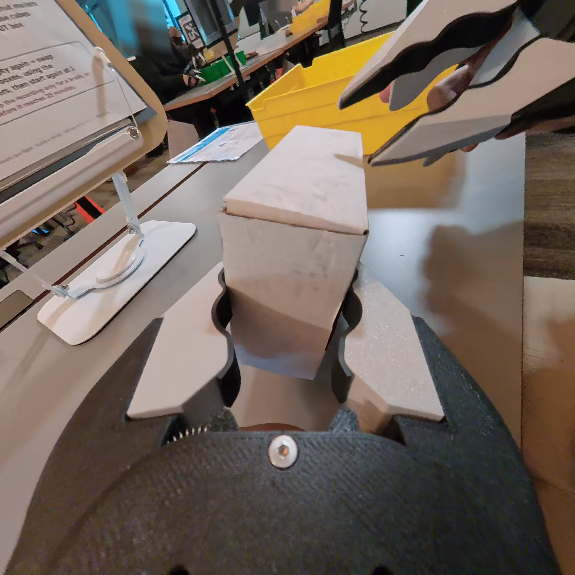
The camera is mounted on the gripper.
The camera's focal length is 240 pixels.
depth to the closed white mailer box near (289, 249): 90 mm
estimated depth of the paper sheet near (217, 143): 670 mm
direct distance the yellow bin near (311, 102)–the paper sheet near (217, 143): 429 mm
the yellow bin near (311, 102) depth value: 336 mm
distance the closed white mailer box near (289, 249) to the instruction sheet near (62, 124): 299 mm
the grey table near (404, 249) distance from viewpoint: 230 mm
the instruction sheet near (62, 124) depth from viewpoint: 234 mm
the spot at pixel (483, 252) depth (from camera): 202 mm
